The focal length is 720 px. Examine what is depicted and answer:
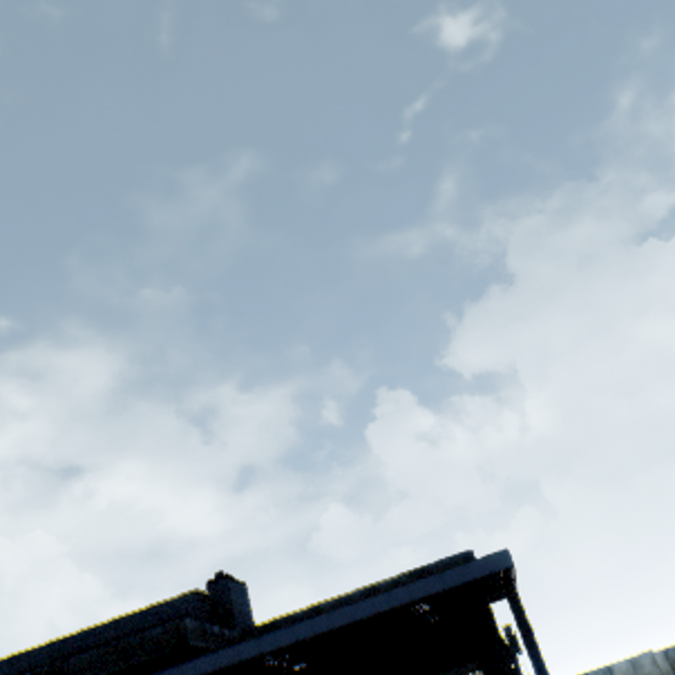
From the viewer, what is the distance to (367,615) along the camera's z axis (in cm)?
1767

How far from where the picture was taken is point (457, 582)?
17.5 m

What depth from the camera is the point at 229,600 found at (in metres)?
24.5

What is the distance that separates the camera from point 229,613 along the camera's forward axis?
24345 mm

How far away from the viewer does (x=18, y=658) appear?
2404cm

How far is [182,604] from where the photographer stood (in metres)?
23.6

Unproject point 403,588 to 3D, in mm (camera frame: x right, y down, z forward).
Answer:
(1549, 5935, 17735)

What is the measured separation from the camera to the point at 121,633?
77.5ft

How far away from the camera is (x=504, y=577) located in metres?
18.6

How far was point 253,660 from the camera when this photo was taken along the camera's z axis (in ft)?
64.1
